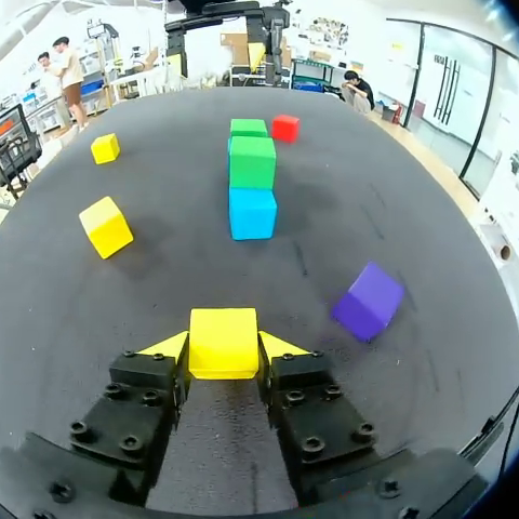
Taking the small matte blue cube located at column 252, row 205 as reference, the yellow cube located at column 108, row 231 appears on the left side in the photo.
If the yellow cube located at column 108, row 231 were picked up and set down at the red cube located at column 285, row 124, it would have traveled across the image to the right.
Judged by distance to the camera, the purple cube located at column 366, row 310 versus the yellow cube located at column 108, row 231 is closer.
